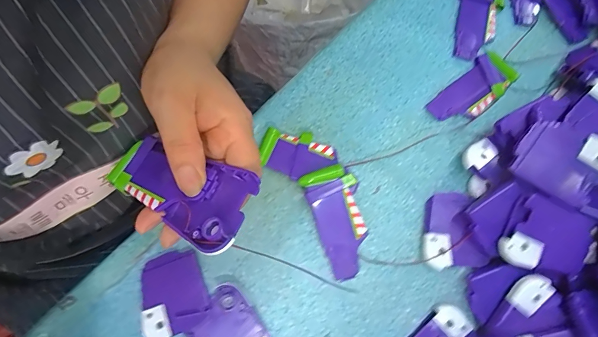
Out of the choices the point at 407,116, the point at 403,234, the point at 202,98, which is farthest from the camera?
the point at 407,116

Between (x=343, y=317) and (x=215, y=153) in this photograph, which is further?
(x=343, y=317)

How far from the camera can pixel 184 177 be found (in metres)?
0.227

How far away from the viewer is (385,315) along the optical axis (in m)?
0.299

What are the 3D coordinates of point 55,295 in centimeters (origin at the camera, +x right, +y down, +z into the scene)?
(-27.6, 14.3, 42.6)

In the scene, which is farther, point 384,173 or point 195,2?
point 384,173

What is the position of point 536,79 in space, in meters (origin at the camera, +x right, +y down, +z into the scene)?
(0.227, -0.085, 0.359)

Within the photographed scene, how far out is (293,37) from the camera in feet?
2.416

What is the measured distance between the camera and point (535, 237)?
0.909 ft

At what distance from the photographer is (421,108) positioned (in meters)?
0.351

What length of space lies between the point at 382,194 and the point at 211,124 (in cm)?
16.7

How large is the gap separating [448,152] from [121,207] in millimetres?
295

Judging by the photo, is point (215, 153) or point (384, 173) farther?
point (384, 173)

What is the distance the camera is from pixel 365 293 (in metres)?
0.302

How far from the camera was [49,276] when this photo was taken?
412 millimetres

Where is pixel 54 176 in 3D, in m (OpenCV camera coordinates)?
(-0.180, 0.006, 0.277)

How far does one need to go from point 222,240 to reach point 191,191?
3.9cm

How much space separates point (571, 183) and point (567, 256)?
2.19 inches

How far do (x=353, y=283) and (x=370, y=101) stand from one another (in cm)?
16.4

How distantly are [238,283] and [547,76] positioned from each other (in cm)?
34.4

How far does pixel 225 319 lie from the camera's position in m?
0.293

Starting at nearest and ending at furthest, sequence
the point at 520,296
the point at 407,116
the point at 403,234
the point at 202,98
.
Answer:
the point at 202,98 < the point at 520,296 < the point at 403,234 < the point at 407,116

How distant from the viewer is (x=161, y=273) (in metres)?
0.300
